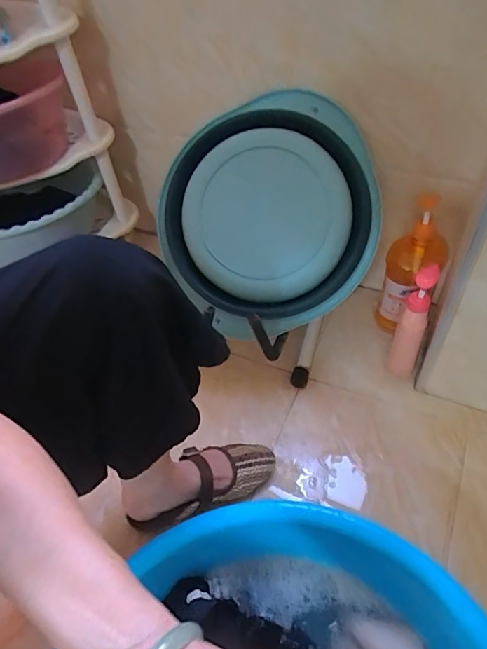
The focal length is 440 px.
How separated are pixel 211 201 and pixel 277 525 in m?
0.51

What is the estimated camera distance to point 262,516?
1.744ft

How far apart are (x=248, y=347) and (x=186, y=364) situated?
46.1cm

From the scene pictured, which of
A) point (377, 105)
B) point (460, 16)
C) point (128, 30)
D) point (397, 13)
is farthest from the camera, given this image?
point (128, 30)

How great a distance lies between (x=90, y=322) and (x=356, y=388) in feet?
1.83

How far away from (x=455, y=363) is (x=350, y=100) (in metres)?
0.47

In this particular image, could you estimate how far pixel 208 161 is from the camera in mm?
738

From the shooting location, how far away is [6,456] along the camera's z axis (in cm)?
30.2

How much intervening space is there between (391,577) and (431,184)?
629 millimetres

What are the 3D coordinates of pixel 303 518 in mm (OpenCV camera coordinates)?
(71, 231, 518)

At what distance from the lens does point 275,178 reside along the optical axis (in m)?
0.73

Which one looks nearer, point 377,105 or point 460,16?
point 460,16

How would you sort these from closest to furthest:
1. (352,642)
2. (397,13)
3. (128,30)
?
(352,642)
(397,13)
(128,30)

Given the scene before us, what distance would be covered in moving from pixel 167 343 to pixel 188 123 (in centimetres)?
64.6

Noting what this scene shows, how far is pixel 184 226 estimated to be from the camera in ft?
2.42

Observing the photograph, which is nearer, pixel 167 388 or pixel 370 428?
pixel 167 388

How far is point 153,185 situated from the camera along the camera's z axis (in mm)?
1022

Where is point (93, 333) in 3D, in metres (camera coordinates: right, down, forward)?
(-0.133, 0.008, 0.393)

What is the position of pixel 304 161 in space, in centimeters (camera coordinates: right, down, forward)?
(9.9, -26.5, 71.4)

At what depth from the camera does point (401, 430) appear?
0.74 meters

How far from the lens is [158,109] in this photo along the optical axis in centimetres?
89.7

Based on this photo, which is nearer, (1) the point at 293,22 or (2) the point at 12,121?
(1) the point at 293,22

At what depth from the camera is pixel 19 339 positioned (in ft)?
1.27
